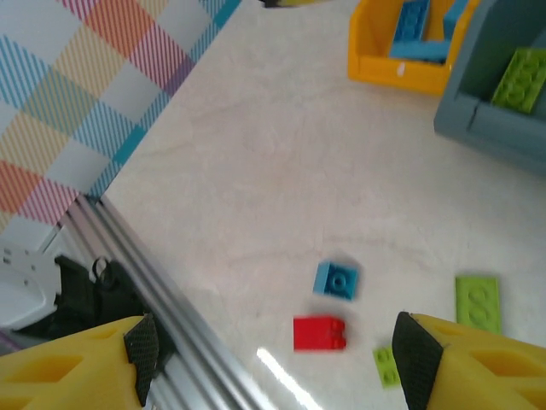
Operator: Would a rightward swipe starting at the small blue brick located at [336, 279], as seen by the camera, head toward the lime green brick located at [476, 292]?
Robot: yes
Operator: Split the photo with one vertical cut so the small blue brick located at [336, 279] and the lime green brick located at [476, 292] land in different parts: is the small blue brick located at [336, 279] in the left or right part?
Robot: left
